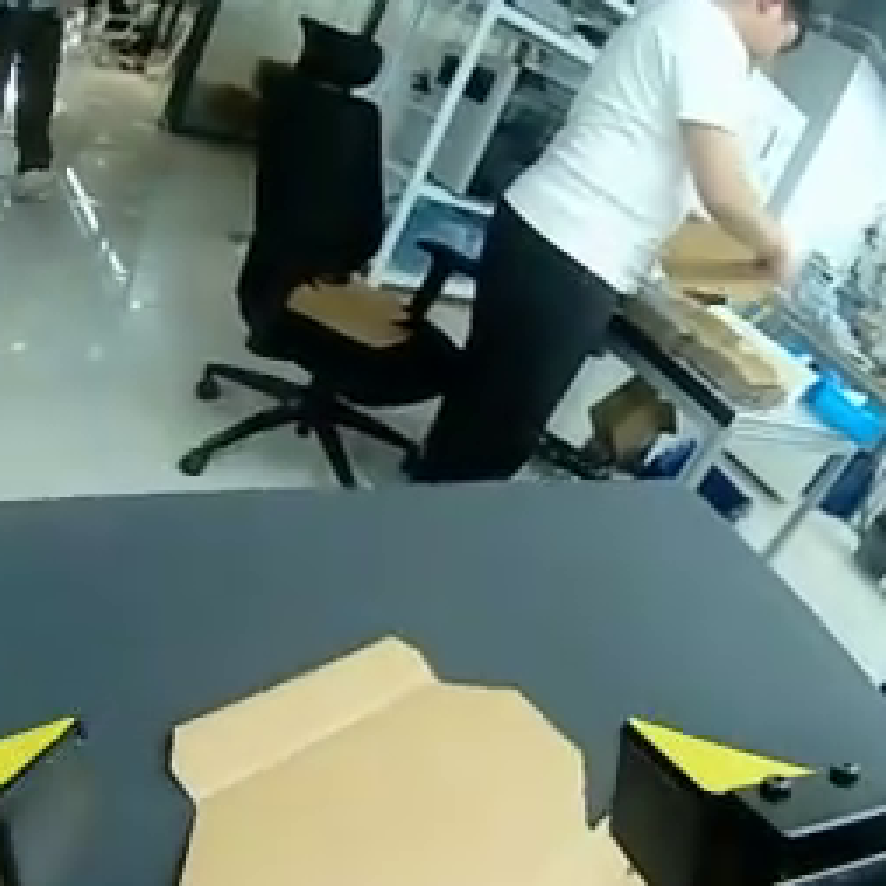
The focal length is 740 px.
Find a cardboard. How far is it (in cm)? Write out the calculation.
Pixel: (362, 313)
Opposite edges: (295, 291), (408, 328)
Apparent span = √((408 - 295)² + (328 - 291)²) = 119 px
Real span ≈ 29.0 cm
Distance = focal length × real span / apparent span = 740 × 29.0 / 119 = 180.3 cm
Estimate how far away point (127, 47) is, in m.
4.24
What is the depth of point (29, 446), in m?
1.62
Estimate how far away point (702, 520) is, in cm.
82.8
